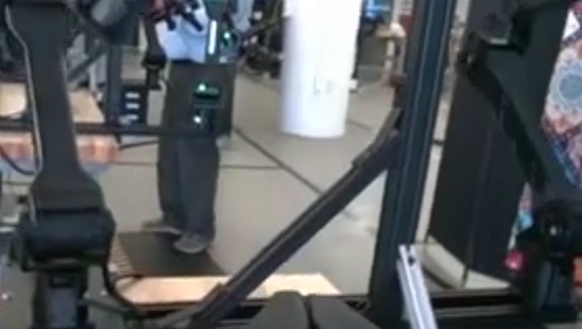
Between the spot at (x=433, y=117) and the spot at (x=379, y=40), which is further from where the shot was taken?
the spot at (x=379, y=40)
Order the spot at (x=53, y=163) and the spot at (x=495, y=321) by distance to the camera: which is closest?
the spot at (x=53, y=163)
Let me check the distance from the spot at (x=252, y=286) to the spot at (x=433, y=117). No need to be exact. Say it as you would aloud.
two hundred sixty-two millimetres
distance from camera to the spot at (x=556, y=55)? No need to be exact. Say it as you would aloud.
two thousand nine hundred thirty-six millimetres
